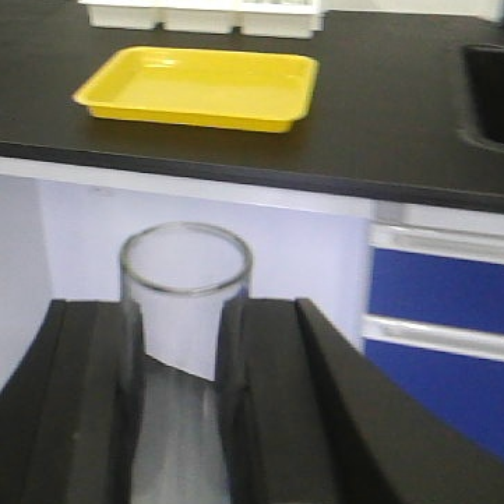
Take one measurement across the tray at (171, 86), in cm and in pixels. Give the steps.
Real size ≈ 34.1 cm
Edge pixels: (86, 81), (311, 95)
Size in pixels = sqrt((311 - 86)^2 + (95 - 81)^2) = 225 px
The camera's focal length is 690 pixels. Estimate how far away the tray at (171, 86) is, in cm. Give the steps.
Distance from the camera = focal length * real size / size in pixels = 690 * 34.1 / 225 = 104.6 cm
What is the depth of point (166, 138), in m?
0.946
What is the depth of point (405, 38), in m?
1.304
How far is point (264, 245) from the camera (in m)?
1.297
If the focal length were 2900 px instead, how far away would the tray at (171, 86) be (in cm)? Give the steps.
Distance from the camera = focal length * real size / size in pixels = 2900 * 34.1 / 225 = 439.5 cm
